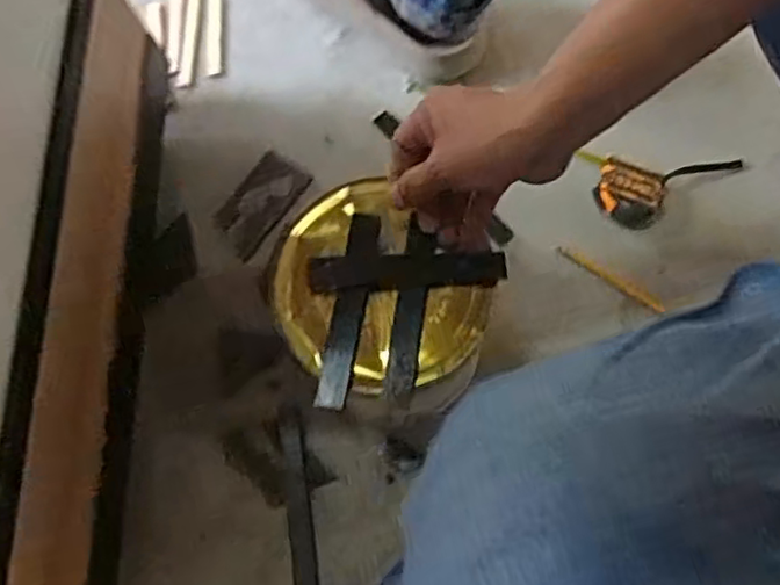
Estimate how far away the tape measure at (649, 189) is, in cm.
78.0
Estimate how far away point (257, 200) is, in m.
0.780
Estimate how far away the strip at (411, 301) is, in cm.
54.5
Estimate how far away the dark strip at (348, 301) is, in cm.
54.4
